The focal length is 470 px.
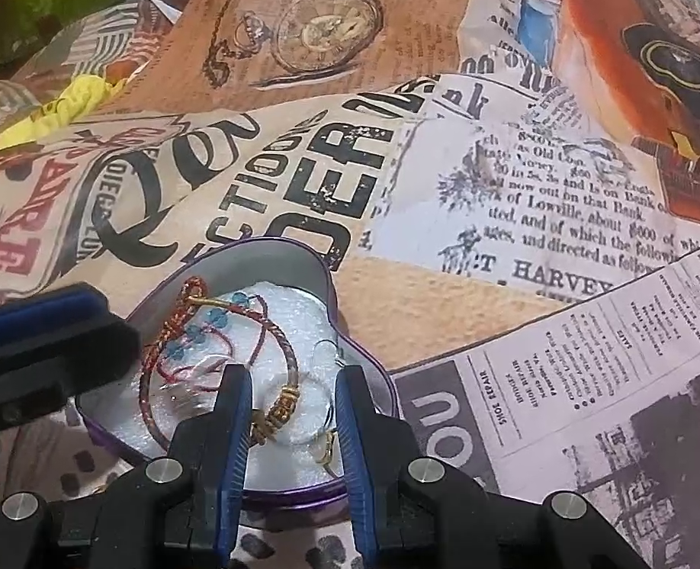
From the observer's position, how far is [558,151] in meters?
0.238

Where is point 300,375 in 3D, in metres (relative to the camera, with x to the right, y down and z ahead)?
(-0.016, 0.030, 0.154)

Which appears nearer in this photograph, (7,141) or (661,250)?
(661,250)

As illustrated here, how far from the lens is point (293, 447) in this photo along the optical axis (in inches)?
5.38

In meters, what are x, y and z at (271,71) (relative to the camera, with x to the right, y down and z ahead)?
(-0.079, -0.228, 0.465)

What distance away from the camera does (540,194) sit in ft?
0.715

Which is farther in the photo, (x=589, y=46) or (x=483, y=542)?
(x=589, y=46)

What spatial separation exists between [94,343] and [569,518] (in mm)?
108

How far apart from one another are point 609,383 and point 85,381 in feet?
0.572

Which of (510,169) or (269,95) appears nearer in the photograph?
(510,169)

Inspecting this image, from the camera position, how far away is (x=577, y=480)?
137 millimetres

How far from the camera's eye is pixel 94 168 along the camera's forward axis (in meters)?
0.265

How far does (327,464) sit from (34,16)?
1599 millimetres

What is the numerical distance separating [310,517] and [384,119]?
20.8cm

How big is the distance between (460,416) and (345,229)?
0.104 metres

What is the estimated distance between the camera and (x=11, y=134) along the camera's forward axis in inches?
18.89

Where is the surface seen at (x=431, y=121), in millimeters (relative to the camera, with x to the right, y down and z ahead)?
(48, -91, 253)

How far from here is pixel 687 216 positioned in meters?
0.205

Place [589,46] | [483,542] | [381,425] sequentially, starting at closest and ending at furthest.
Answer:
1. [483,542]
2. [381,425]
3. [589,46]

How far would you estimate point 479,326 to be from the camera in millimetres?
184

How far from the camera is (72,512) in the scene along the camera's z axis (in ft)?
0.213

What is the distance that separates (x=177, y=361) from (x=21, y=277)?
0.154 m

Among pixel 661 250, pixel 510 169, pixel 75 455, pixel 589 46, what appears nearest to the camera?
pixel 75 455
